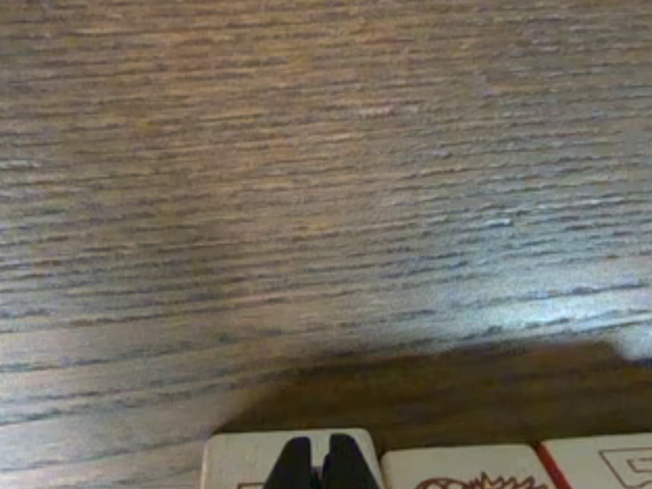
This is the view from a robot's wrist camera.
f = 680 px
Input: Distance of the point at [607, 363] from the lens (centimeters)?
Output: 12.5 cm
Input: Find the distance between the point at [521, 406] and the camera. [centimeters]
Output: 12.7 cm
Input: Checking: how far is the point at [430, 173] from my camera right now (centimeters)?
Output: 10.7 cm
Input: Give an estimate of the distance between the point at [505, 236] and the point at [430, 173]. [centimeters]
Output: 1.7 cm
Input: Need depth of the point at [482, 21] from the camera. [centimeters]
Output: 9.9 cm
